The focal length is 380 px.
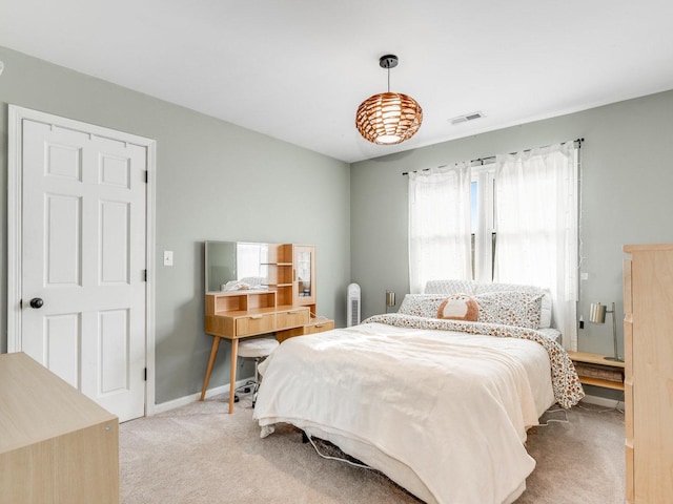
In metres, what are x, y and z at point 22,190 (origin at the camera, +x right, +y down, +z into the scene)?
(-2.05, -0.40, 2.48)

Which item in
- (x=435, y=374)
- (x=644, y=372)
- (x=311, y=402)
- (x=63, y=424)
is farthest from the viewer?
(x=311, y=402)

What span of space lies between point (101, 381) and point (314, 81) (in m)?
2.79

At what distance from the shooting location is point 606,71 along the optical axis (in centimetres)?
277

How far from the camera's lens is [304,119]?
3686 millimetres

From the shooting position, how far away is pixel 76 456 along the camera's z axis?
2.96 feet

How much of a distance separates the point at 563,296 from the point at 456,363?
1993 millimetres

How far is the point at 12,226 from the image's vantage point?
2.44 meters

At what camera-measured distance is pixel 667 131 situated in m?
3.04

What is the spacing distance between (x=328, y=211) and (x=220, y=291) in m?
1.91

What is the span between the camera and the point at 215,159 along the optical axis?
3.62 m

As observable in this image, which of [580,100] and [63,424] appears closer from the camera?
[63,424]

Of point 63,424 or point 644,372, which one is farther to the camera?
point 644,372

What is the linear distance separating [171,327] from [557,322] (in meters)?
3.46

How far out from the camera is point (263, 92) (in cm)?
312

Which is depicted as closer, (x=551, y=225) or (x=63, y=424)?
(x=63, y=424)

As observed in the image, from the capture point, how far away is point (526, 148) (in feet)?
12.3

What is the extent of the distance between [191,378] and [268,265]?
1316mm

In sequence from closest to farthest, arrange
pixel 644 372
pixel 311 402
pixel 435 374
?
pixel 644 372, pixel 435 374, pixel 311 402

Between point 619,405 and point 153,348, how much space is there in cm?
391

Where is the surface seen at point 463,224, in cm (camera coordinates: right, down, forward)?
(138, -30, 413)

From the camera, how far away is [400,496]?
77.2 inches

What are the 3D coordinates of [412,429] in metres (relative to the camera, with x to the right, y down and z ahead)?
(0.37, 0.86, 1.82)
